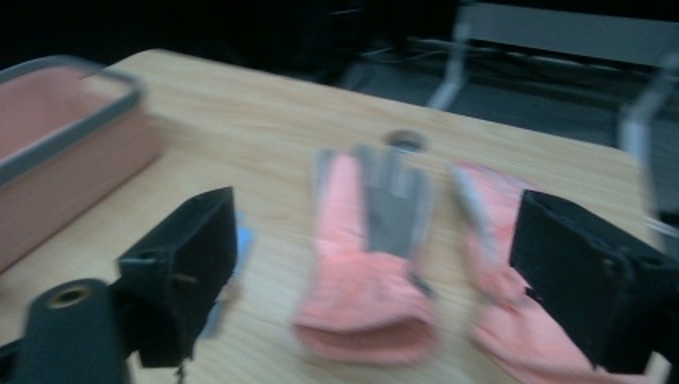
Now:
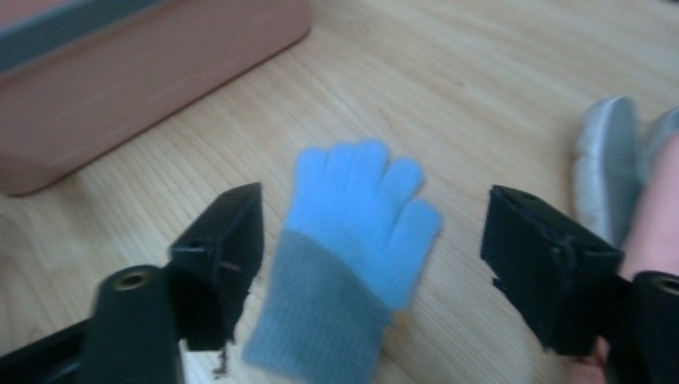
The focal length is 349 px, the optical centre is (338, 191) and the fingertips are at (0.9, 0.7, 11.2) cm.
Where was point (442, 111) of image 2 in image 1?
[251, 178]
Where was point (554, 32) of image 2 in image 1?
[309, 121]
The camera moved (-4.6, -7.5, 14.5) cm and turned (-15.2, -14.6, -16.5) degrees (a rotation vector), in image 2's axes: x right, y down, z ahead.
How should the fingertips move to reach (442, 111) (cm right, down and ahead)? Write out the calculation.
Same point in image 1: (251, 178)
Lens distortion: small
Without the rotation = (251, 178) rotated by (15.2, 14.6, 16.5) degrees = (360, 72)
Disparity in x = 360 - 442 = -82 px
Pixels from centre = 360 - 338 = 22 px
Depth = (focal length * move right - pixels from centre * move ahead) / disparity = (349 * (-4.6) - 22 * 14.5) / (-82) = (-1605.4 - 319) / (-82) = -1924.4 / (-82) = 23.5 cm
Right of the camera = (x - centre x) * depth / focal length = (442 - 338) * 23.5 / 349 = 7.0 cm
Down from the camera = (y - centre y) * depth / focal length = (111 - 191) * 23.5 / 349 = -5.4 cm
Offset = (right, down, depth) - fingertips = (7.0, -5.4, 23.5) - (0.9, 0.7, 11.2) = (6.1, -6.1, 12.3) cm
Between the fingers? no
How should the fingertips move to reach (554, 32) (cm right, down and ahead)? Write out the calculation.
Same point in image 1: (309, 121)
Lens distortion: small
Without the rotation = (309, 121) rotated by (15.2, 14.6, 16.5) degrees = (438, 22)
Disparity in x = 438 - 554 = -116 px
Pixels from centre = 438 - 338 = 100 px
Depth = (focal length * move right - pixels from centre * move ahead) / disparity = (349 * (-4.6) - 100 * 14.5) / (-116) = (-1605.4 - 1450) / (-116) = -3055.4 / (-116) = 26.3 cm
Right of the camera ≈ 16.4 cm
Down from the camera ≈ -12.2 cm
Offset = (right, down, depth) - fingertips = (16.4, -12.2, 26.3) - (0.9, 0.7, 11.2) = (15.5, -12.9, 15.1) cm
Between the fingers? no
